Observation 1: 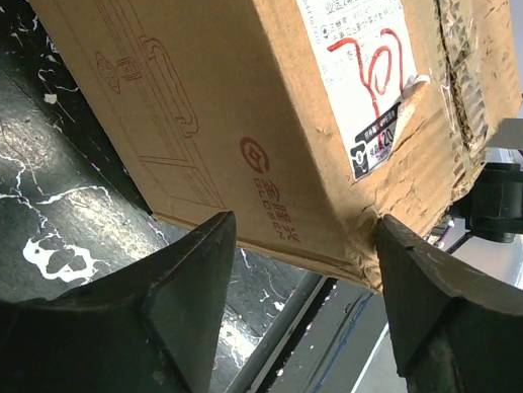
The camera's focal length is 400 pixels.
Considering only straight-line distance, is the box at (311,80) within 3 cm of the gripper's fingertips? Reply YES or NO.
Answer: NO
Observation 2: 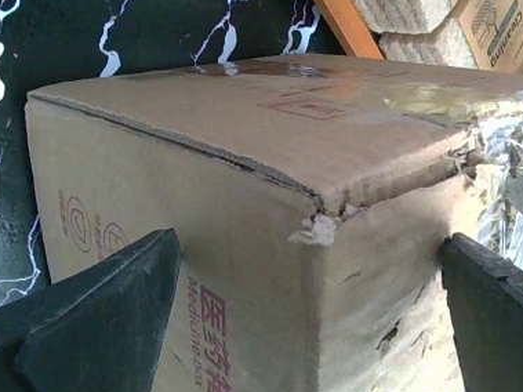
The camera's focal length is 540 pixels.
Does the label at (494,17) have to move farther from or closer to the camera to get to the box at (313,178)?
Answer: closer
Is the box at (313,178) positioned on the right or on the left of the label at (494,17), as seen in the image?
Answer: left
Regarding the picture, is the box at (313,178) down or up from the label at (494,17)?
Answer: down
